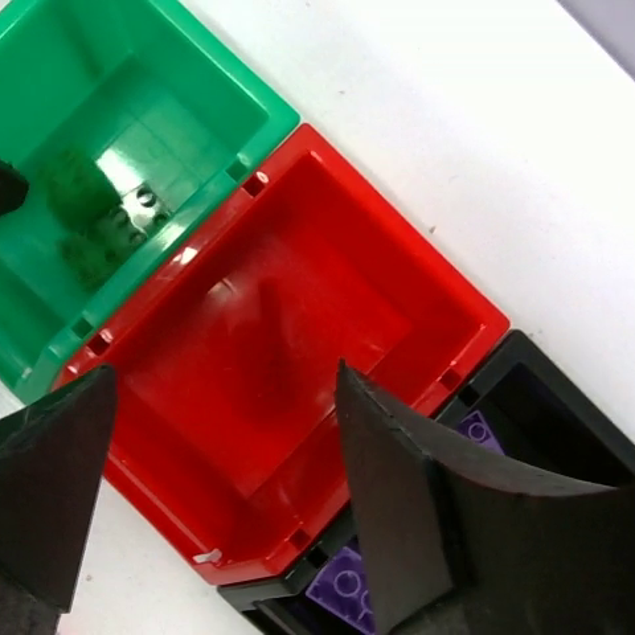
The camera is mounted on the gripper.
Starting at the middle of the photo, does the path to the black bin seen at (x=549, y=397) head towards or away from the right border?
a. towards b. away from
a.
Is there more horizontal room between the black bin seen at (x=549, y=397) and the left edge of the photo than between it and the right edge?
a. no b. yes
b.
